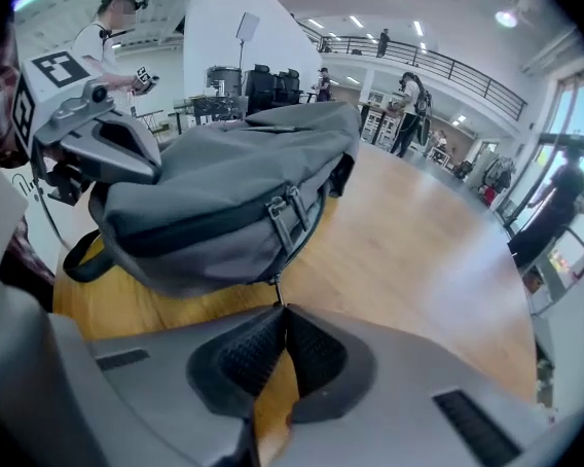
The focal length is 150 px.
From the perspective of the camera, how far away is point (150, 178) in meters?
0.100

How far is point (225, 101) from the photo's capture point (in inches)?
40.05

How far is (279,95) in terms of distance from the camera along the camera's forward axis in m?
2.454

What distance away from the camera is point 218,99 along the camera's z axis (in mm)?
967

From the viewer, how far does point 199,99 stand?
885 millimetres

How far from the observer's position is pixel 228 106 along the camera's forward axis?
106.8cm

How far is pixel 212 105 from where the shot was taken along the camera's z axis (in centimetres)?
97.3

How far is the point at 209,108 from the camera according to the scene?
38.34 inches
